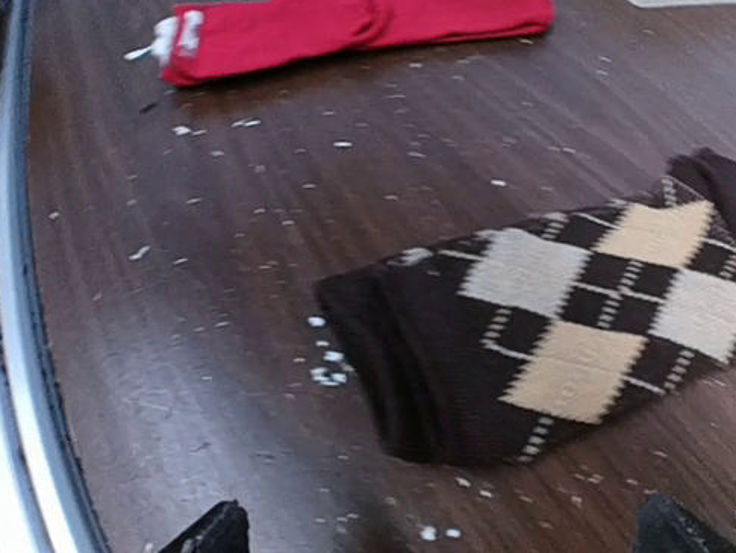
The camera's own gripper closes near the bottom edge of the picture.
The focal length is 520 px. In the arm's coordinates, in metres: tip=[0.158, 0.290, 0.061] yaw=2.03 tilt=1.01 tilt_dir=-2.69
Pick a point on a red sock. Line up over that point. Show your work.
Red sock: at (233, 38)
Where the gripper would land: (441, 546)
Error right in the image: about -0.112 m
Error up in the image: about 0.237 m
Image right, in the arm's axes = (cos(yaw), sin(yaw)) = (cos(2.03), sin(2.03)) = (-0.443, 0.896)
Image up, in the arm's axes = (-sin(yaw), cos(yaw)) = (-0.896, -0.443)
Move = error right * image right + error up * image up = -0.112 * (-0.443, 0.896) + 0.237 * (-0.896, -0.443) = (-0.163, -0.205) m
Target = tip + move = (0.158, 0.290) + (-0.163, -0.205) = (-0.005, 0.085) m
Distance to move = sqrt((-0.163)^2 + (-0.205)^2) = 0.262 m
Already lined up (within 0.02 m)? 0.262 >= 0.02, so no
